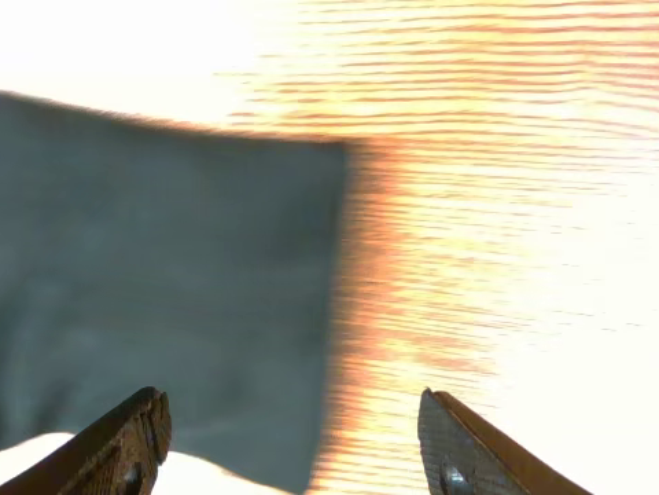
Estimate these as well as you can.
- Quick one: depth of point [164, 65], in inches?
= 6.1
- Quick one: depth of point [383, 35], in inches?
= 5.7
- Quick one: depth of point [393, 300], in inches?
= 6.6
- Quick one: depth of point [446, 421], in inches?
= 3.2
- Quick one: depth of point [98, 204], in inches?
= 6.7
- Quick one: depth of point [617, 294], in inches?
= 6.3
